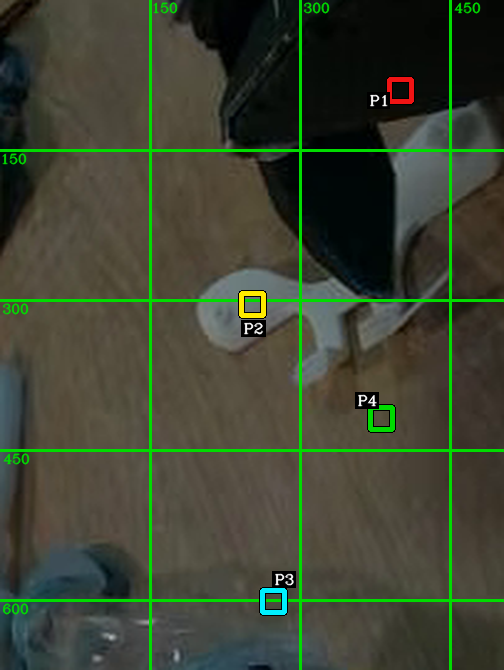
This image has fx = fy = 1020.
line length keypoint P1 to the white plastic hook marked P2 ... 9 inches.
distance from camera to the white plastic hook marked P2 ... 13 inches.
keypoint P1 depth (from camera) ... 4 inches.
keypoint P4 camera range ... 11 inches.
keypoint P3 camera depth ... 11 inches.
